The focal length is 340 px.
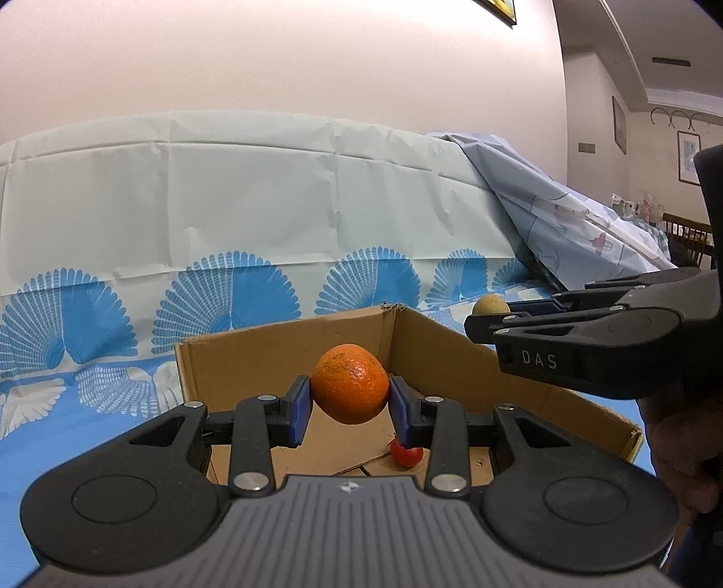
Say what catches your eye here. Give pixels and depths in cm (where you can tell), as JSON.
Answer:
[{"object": "pale blue sheet", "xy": [564, 217], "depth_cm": 81.9}, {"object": "wall", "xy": [270, 59], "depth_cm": 62.8}, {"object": "yellow fruit", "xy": [491, 304], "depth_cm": 20.9}, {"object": "open cardboard box", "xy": [280, 348], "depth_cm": 37.3}, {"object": "small red tomato", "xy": [406, 454]}]

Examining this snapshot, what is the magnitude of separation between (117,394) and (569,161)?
3.371 meters

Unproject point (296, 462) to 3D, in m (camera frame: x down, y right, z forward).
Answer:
(0.158, -0.055, 0.304)

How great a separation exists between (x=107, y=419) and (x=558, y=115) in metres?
2.263

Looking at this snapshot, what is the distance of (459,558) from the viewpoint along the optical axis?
4.0 centimetres

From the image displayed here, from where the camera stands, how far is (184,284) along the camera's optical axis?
49.1 cm

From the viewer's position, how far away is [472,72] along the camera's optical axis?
3.273 ft

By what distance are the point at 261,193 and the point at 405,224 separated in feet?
1.106

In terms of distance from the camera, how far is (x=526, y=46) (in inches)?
46.16

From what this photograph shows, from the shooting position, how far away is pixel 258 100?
647mm

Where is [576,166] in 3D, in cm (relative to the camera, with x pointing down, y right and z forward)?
(-122.9, 203.2, 236.7)

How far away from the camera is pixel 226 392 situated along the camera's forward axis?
1.159ft

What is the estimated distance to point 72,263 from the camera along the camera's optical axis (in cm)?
38.3

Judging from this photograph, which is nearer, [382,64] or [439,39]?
[382,64]

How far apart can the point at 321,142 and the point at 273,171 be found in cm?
12.5

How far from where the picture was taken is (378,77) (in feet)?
2.615

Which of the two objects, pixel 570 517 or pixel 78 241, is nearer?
pixel 570 517

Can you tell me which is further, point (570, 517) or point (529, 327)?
point (529, 327)
